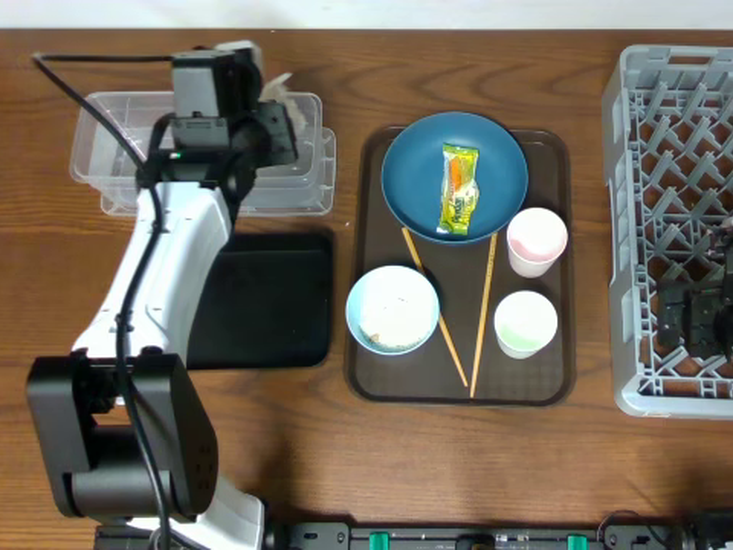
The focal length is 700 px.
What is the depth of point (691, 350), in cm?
65.2
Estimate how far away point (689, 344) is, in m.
0.65
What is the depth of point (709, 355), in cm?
65.4
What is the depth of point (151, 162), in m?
0.59
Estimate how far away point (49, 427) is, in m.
0.44
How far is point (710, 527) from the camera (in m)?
0.69
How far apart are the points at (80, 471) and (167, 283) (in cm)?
13.5
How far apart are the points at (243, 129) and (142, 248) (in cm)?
22.4
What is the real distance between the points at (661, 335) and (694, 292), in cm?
6.1
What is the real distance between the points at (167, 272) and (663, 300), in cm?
43.5
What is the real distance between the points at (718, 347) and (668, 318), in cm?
5.2
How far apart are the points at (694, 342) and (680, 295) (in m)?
0.05
